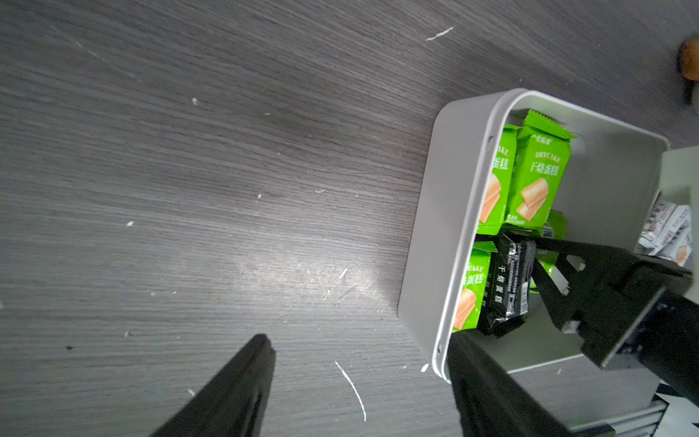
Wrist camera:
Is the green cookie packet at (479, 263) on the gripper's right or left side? Right
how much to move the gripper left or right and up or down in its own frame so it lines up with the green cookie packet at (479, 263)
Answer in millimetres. Right 94 mm / down 25 mm
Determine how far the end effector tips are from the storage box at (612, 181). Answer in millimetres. 276 mm
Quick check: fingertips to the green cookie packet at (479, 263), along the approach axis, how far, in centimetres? 8.3 cm
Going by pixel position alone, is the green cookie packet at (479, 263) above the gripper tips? Yes
